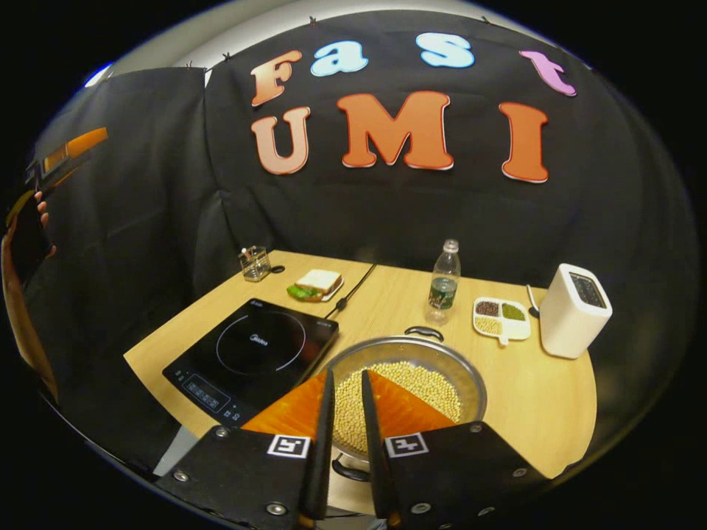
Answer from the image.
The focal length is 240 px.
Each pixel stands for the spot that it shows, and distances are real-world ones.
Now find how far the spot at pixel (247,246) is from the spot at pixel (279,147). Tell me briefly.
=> Somewhere around 49.2cm.
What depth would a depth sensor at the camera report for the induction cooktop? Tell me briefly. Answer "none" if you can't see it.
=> The induction cooktop sits about 42.4cm away.
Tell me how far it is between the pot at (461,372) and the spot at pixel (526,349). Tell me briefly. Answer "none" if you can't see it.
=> Somewhere around 19.5cm.
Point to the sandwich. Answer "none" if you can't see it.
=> (317,284)
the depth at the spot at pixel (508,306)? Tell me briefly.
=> Approximately 56.2cm.
